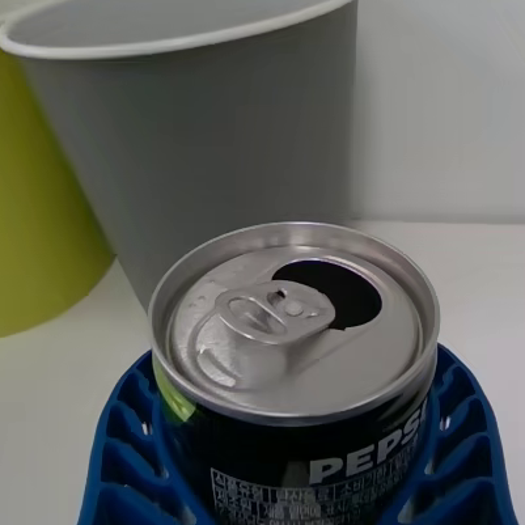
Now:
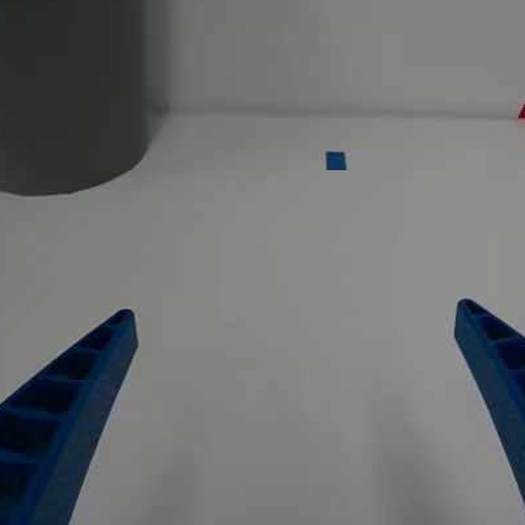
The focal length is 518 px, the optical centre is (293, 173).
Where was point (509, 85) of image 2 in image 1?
out of view
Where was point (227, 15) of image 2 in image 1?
[444, 105]
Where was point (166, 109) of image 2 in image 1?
[359, 214]
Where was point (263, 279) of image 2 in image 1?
out of view
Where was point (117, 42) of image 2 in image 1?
[325, 188]
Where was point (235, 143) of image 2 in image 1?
[458, 276]
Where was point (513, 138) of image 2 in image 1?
out of view
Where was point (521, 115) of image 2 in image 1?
out of view
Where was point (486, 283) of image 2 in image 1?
out of view
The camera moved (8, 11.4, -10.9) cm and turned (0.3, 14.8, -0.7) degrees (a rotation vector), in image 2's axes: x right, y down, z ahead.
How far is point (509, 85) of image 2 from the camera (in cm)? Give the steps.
In image 1: out of view, so can't triangulate
Depth by eye: about 58.5 cm
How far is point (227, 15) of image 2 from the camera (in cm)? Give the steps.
In image 1: (444, 105)
Lens distortion: small
Without the rotation = (444, 105) rotated by (-0.3, -14.8, 0.7) degrees = (307, 111)
Shift in y = 111 - 15 = 96 px
Pixels from centre = 111 - 173 = -62 px
Depth = (focal length * move down - pixels from centre * move ahead) / shift = (518 * 11.4 - (-62) * (-10.9)) / 96 = (5905.2 - 675.8) / 96 = 5229.4 / 96 = 54.5 cm
